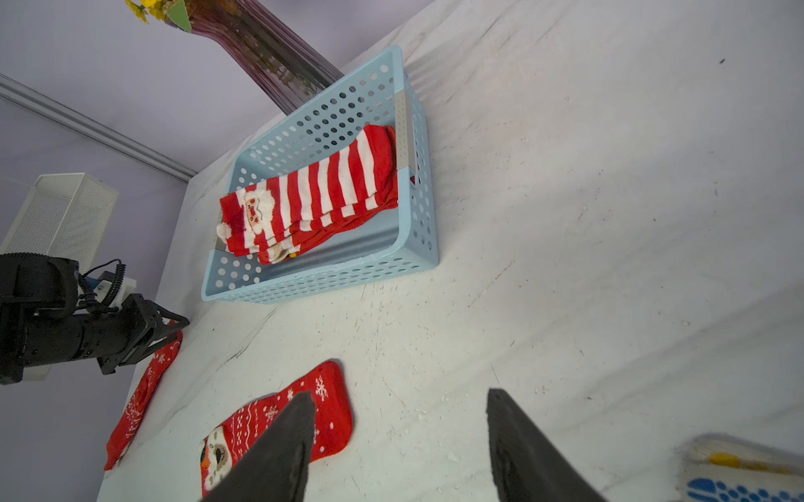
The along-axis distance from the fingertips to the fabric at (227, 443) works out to 14.2cm.
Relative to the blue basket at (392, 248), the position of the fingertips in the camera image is lower.
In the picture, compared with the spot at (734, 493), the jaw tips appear higher.
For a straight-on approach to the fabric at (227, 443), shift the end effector 20.8cm left and 26.7cm down.
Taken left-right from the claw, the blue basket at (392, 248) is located 0.5cm left.
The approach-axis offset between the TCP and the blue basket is 12.3cm.
